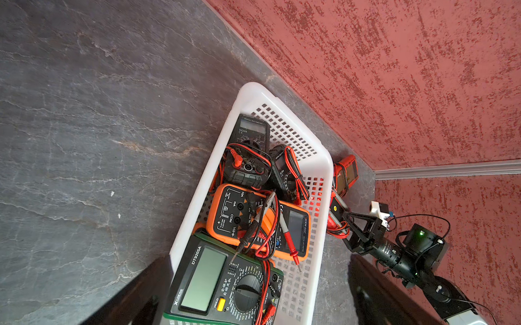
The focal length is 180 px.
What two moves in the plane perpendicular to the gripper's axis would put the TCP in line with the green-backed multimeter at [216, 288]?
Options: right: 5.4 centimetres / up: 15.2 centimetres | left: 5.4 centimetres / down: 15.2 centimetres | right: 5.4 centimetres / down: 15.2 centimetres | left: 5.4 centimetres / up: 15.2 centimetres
left: 5.4 centimetres / down: 15.2 centimetres
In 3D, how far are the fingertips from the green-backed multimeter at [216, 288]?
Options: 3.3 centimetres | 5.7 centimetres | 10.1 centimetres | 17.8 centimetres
17.8 centimetres
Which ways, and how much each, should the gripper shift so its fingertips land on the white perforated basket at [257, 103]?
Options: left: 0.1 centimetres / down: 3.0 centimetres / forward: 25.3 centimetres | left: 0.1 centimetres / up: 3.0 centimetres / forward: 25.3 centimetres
left: 0.1 centimetres / up: 3.0 centimetres / forward: 25.3 centimetres
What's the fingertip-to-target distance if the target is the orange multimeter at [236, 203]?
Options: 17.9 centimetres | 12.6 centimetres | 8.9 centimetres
17.9 centimetres
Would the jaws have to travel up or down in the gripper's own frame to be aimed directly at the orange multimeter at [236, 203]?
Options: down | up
down
